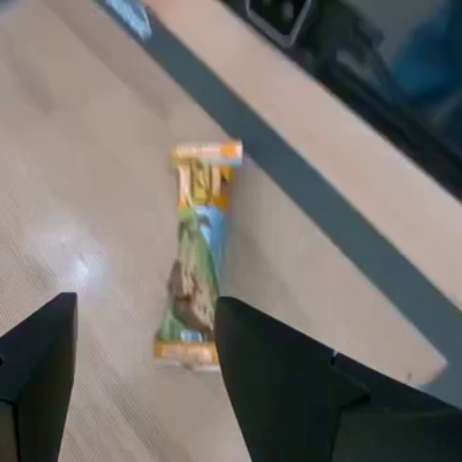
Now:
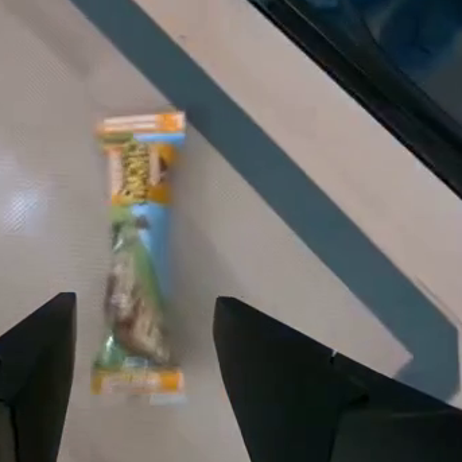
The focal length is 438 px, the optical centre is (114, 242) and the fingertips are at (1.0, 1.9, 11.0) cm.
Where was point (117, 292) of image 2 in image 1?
[180, 275]
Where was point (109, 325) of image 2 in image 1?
[171, 301]
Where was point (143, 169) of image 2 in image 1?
[207, 182]
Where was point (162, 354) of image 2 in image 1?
[213, 331]
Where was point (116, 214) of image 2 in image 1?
[183, 216]
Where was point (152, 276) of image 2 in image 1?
[210, 264]
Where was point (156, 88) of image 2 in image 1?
[221, 127]
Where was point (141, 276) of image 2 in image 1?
[201, 263]
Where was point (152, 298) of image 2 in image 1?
[209, 282]
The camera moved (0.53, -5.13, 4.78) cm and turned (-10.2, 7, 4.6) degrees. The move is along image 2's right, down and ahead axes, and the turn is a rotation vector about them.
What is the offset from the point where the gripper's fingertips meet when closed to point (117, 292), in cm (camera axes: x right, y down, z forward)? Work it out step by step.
Match in image 1: (180, 275)
Lens distortion: small
Corrected for the turn = (180, 275) rotated by (10.2, -7, -4.6) degrees = (125, 194)
Shift in y = 194 - 292 = -98 px
Pixels from centre = 194 - 242 = -48 px
Depth = (focal length * move down - pixels from centre * move ahead) / shift = (438 * (-5.13) - (-48) * 4.78) / (-98) = (-2246.94 - (-229.44)) / (-98) = -2017.5 / (-98) = 20.6 cm
Right of the camera = (x - centre x) * depth / focal length = (117 - 114) * 20.6 / 438 = 0.1 cm
Down from the camera = (y - centre y) * depth / focal length = (292 - 242) * 20.6 / 438 = 2.4 cm
From the fingertips = (right, down, depth) - fingertips = (0.1, 2.4, 20.6) - (1.0, 1.9, 11.0) = (-0.9, 0.5, 9.6) cm
Would closing now pinch that exact spot? no
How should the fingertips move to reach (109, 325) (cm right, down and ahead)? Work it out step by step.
Match in image 1: (171, 301)
Lens distortion: small
Corrected for the turn = (171, 301) rotated by (10.2, -7, -4.6) degrees = (118, 220)
Shift in y = 220 - 325 = -105 px
Pixels from centre = 220 - 242 = -22 px
Depth = (focal length * move down - pixels from centre * move ahead) / shift = (438 * (-5.13) - (-22) * 4.78) / (-105) = (-2246.94 - (-105.16)) / (-105) = -2141.78 / (-105) = 20.4 cm
Right of the camera = (x - centre x) * depth / focal length = (109 - 114) * 20.4 / 438 = -0.2 cm
Down from the camera = (y - centre y) * depth / focal length = (325 - 242) * 20.4 / 438 = 3.9 cm
From the fingertips = (right, down, depth) - fingertips = (-0.2, 3.9, 20.4) - (1.0, 1.9, 11.0) = (-1.2, 2.0, 9.4) cm
Would closing now pinch that exact spot? no
